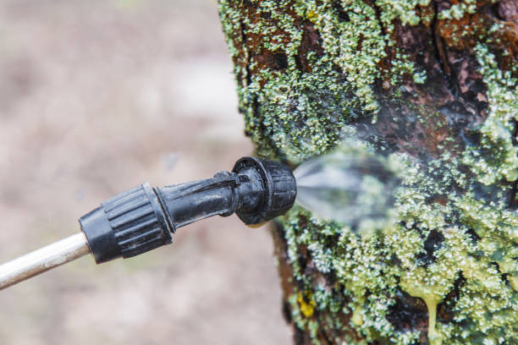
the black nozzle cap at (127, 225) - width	2 cm.
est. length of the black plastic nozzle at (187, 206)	8 cm.
